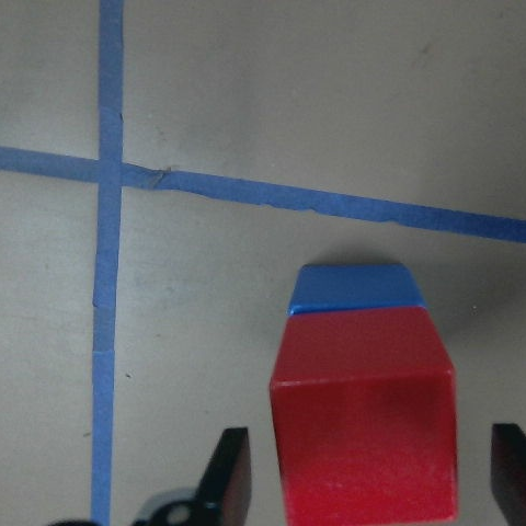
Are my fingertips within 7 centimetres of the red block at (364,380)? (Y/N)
Y.
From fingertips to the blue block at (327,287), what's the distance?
About 0.064 metres.
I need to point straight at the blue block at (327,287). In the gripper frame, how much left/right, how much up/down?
0.014 metres left, 0.045 metres up.
